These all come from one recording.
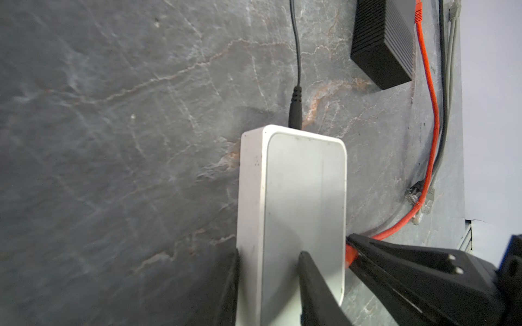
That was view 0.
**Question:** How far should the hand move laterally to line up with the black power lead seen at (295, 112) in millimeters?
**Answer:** 21 to the right

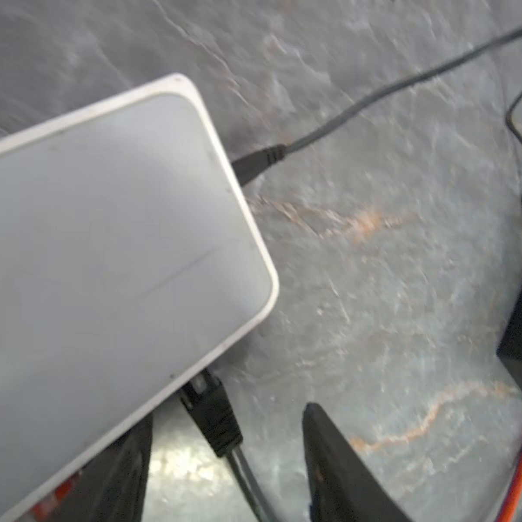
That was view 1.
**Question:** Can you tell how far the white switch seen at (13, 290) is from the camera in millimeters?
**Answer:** 72

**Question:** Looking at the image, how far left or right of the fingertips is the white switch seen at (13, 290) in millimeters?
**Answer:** 50 to the left

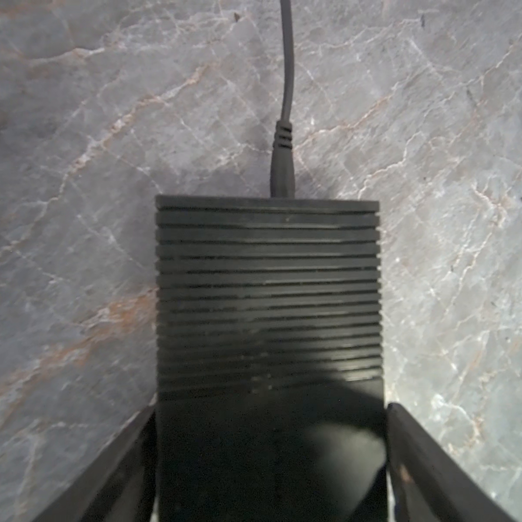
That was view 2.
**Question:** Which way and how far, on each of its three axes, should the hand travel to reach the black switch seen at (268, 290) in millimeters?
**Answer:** 1 to the right / 44 up / 7 forward

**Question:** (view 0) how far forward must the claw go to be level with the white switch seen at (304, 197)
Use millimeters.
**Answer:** 17

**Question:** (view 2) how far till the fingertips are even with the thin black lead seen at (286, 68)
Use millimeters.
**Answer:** 73

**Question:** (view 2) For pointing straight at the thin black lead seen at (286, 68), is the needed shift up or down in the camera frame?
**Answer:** up

